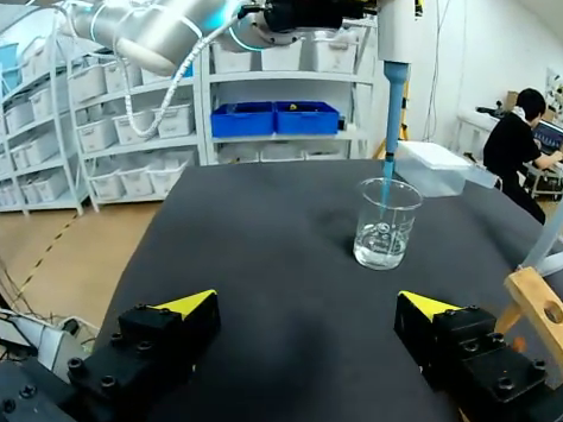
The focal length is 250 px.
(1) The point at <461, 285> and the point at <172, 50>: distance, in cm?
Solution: 47.4 cm or so.
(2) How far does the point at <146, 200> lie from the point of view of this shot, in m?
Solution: Around 1.812 m.
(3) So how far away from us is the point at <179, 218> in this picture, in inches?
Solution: 13.7 in or so.
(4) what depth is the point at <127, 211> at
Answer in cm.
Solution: About 183.1 cm.
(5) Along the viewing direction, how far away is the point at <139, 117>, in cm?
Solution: Somewhere near 149.4 cm.
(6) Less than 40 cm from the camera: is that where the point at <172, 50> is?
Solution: yes
